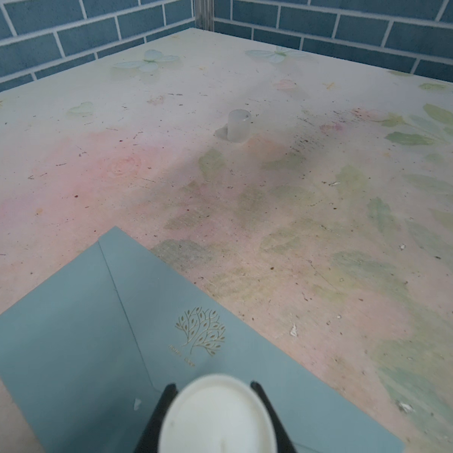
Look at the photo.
the envelope side-to-side offset from the gripper axis ... 5.8cm left
the envelope along-axis distance ahead of gripper ... 6.1cm
